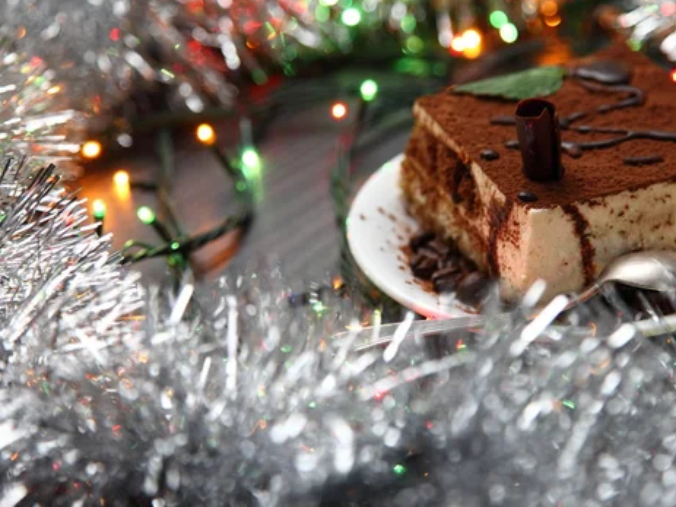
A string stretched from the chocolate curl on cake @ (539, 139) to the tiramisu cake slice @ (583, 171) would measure 2.6 cm.
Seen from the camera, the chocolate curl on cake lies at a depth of 48.4 cm.
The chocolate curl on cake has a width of 1.2 cm.
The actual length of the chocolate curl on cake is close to 2.6 cm.
